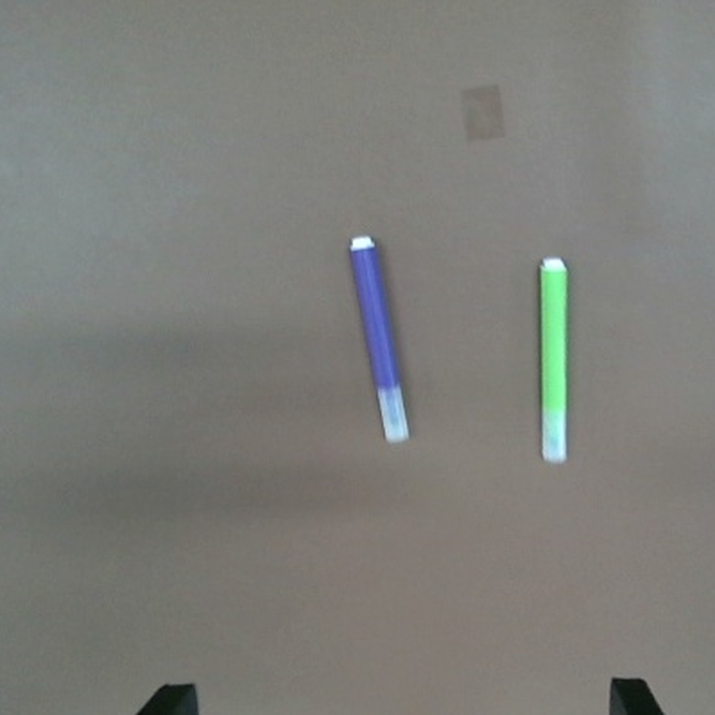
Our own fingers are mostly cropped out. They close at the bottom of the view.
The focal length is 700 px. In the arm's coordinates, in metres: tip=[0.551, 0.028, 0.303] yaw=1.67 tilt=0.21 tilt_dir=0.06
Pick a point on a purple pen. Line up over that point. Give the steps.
Purple pen: at (364, 255)
Going straight down, the gripper lands at: (439, 387)
Error right in the picture ≈ -0.046 m
Error up in the picture ≈ 0.088 m
Picture right, in the arm's axes = (cos(yaw), sin(yaw)) = (cos(1.67), sin(1.67)) = (-0.099, 0.995)
Picture up, in the arm's axes = (-sin(yaw), cos(yaw)) = (-0.995, -0.099)
Move = error right * picture right + error up * picture up = -0.046 * (-0.099, 0.995) + 0.088 * (-0.995, -0.099) = (-0.083, -0.054) m
Target = tip + move = (0.551, 0.028) + (-0.083, -0.054) = (0.468, -0.026) m
Length of the move = sqrt((-0.083)^2 + (-0.054)^2) = 0.099 m
Already lined up (within 0.02 m)? 0.099 >= 0.02, so no
